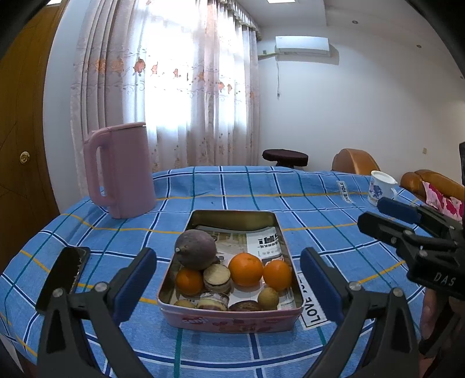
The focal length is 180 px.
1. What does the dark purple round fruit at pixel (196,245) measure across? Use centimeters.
4.9 centimeters.
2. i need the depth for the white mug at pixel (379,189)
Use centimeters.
40.2 centimeters.
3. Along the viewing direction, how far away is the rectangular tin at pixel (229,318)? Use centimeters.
13.9 centimeters.
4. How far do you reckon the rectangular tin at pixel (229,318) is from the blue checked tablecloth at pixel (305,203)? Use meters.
0.376 meters.
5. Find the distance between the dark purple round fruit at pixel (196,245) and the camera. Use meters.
0.189 meters.
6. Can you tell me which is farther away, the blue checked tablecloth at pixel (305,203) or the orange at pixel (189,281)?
The blue checked tablecloth.
